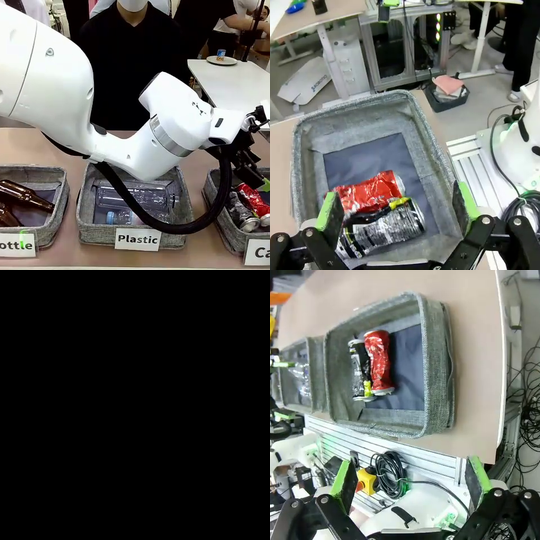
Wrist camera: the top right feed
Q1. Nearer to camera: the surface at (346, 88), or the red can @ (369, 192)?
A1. red can @ (369, 192)

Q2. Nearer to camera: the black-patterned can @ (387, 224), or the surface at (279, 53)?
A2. black-patterned can @ (387, 224)

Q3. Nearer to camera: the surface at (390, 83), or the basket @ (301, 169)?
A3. basket @ (301, 169)

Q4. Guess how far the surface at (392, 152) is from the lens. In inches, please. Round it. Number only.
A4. 15

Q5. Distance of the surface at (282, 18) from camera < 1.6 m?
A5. yes

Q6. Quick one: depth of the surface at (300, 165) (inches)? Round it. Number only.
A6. 11

